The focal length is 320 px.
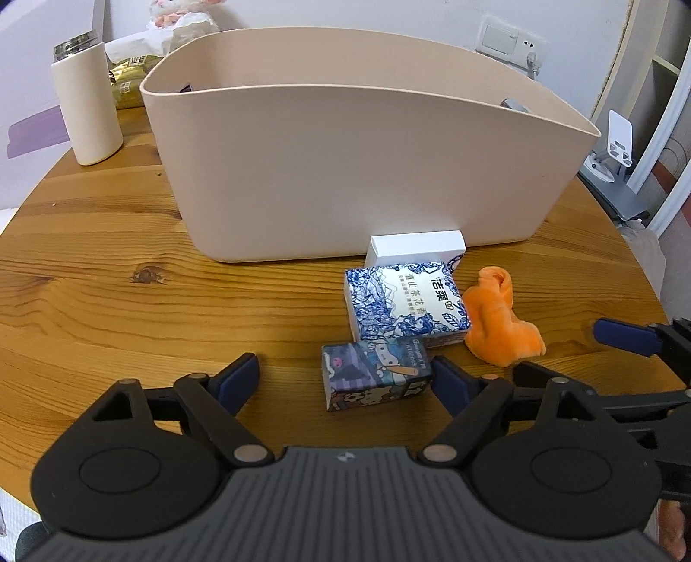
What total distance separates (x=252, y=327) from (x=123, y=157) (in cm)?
27.1

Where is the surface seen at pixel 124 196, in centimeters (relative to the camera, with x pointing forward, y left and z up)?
(23.2, 20.0, 7.7)

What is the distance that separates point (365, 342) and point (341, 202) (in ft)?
0.229

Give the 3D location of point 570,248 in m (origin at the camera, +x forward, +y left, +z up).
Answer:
(0.258, -0.217, 0.033)

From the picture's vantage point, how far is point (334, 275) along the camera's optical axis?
202mm

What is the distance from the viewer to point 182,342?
0.161 meters

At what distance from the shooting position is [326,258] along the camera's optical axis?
21.0 cm

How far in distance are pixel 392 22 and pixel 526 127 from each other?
543 mm

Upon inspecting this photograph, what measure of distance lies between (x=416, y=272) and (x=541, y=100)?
0.205m

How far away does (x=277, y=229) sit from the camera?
16.9 centimetres

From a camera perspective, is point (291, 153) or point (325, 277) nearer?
point (291, 153)

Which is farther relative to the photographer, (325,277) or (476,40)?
(476,40)

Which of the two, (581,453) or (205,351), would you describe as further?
(205,351)

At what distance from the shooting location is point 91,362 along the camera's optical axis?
14.2 cm

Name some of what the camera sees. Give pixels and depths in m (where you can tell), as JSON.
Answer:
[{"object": "white box", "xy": [417, 247], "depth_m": 0.184}, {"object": "orange cloth", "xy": [497, 324], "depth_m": 0.163}, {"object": "beige tub", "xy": [346, 173], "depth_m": 0.143}, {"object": "cream flask", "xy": [89, 104]}, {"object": "round wooden table", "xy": [130, 303], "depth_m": 0.170}, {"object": "cartoon box", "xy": [374, 378], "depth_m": 0.133}]

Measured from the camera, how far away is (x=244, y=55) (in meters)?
0.229

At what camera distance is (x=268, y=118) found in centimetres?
11.1

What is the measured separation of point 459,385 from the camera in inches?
4.42
